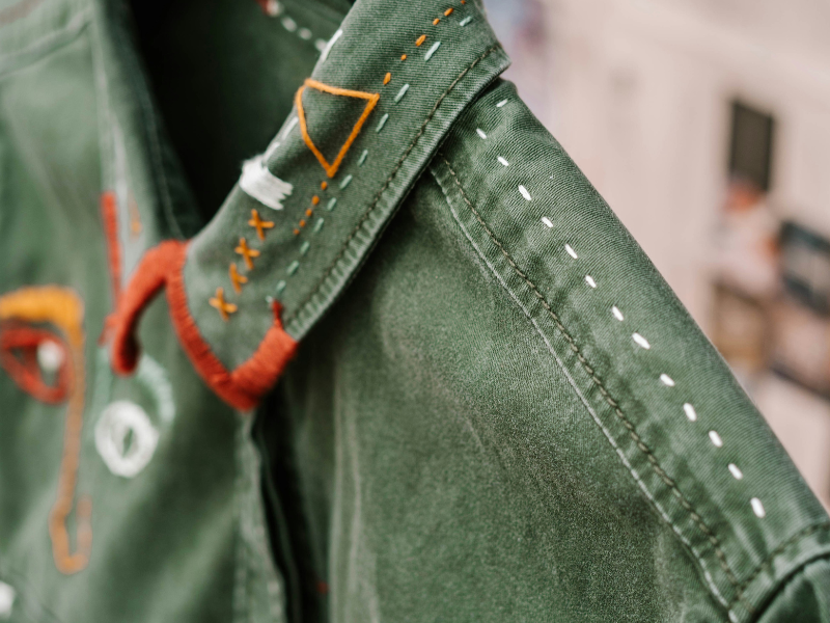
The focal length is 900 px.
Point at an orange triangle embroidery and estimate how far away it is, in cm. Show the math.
Position in the image: (354, 130)
Endpoints: (326, 173), (337, 87)
Apparent span = √((337 - 326)² + (173 - 87)²) = 87 px
Actual span ≈ 2.2 cm
Depth = focal length × actual span / apparent span = 900 × 2.2 / 87 = 22.8 cm
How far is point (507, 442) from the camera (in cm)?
23.5
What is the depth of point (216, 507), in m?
0.339
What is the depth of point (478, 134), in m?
0.221
